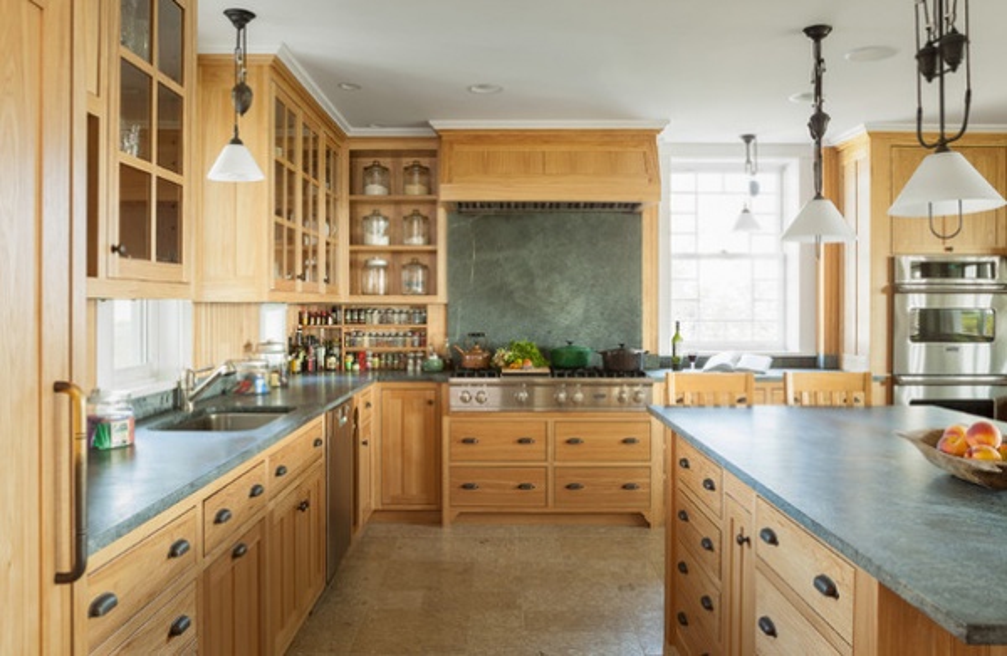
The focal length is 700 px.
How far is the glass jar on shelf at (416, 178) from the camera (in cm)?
493.0
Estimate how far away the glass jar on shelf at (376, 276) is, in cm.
494.5
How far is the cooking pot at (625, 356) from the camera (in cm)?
457.8
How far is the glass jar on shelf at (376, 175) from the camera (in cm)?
493.0
